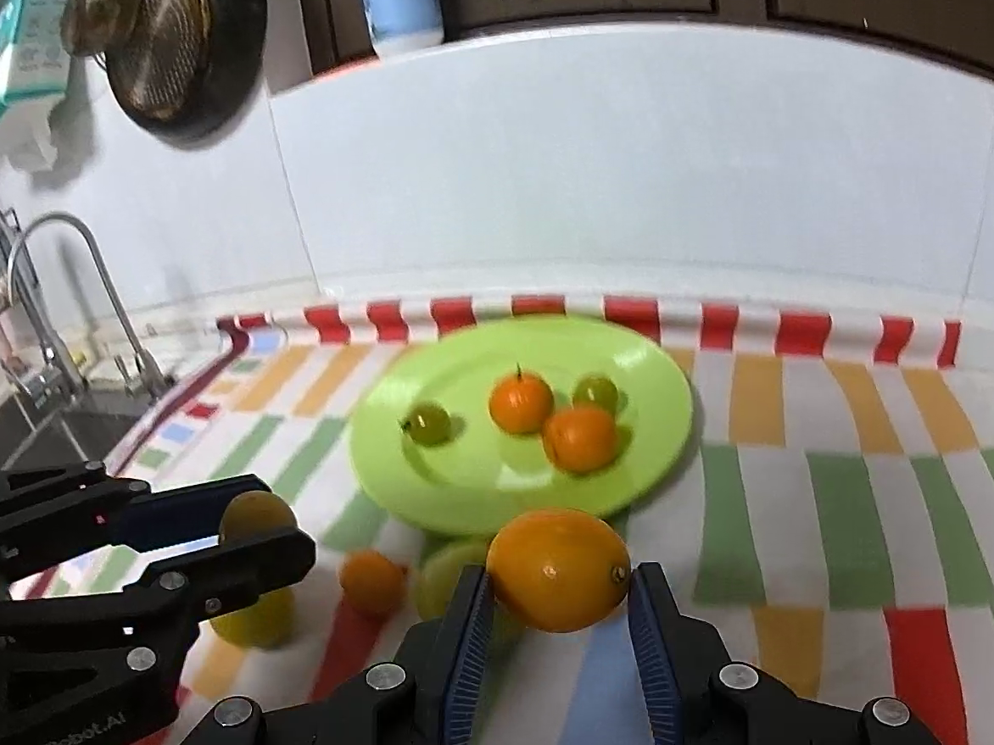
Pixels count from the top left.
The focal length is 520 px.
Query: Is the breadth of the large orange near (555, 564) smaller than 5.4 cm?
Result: yes
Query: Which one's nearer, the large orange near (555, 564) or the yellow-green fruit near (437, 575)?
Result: I'd say the large orange.
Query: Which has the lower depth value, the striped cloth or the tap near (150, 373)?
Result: I'd say the striped cloth.
